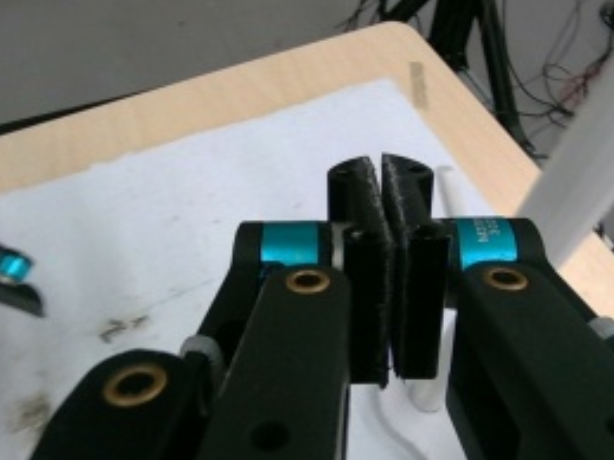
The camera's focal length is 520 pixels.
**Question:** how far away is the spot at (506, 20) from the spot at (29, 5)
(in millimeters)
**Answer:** 1445 millimeters

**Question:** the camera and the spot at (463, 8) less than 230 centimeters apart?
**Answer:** Yep

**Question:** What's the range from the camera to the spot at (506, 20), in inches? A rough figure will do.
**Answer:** 62 inches

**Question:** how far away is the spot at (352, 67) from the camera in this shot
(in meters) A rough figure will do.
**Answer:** 0.50 meters

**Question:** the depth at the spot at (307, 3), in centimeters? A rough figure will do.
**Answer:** 158 centimeters

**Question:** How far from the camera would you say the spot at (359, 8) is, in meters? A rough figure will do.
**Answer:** 1.50 meters

